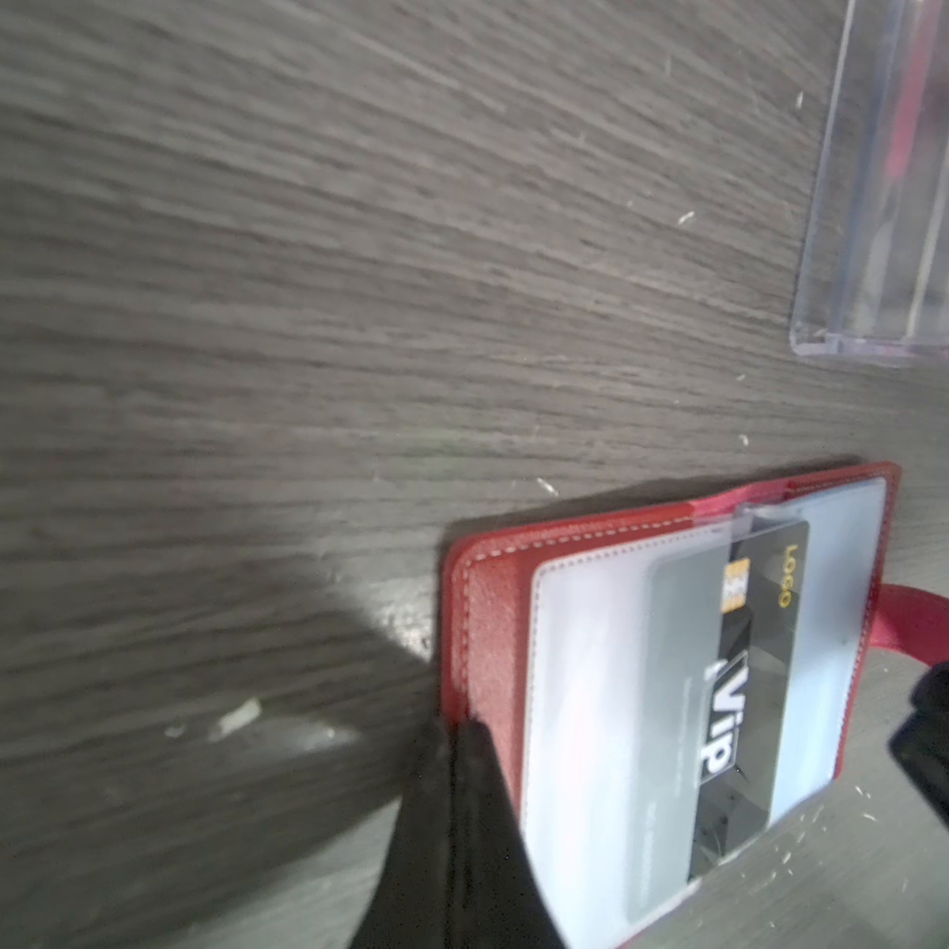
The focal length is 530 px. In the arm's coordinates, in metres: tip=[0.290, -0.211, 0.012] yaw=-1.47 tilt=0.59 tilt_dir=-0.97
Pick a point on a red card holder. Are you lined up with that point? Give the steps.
Red card holder: pixel (496, 644)
Where the gripper would land: (428, 752)
Error right in the image ≈ 0.012 m
Error up in the image ≈ 0.019 m
Image right, in the arm's axes = (cos(yaw), sin(yaw)) = (cos(-1.47), sin(-1.47)) = (0.101, -0.995)
Image up, in the arm's axes = (-sin(yaw), cos(yaw)) = (0.995, 0.101)
Move = error right · image right + error up · image up = 0.012 · (0.101, -0.995) + 0.019 · (0.995, 0.101) = (0.020, -0.010) m
Goal = tip + move = (0.290, -0.211) + (0.020, -0.010) = (0.310, -0.221) m
Length of the move = √(0.020² + (-0.010)²) = 0.022 m
Lined up (within 0.02 m)? 0.022 ≥ 0.02, so no
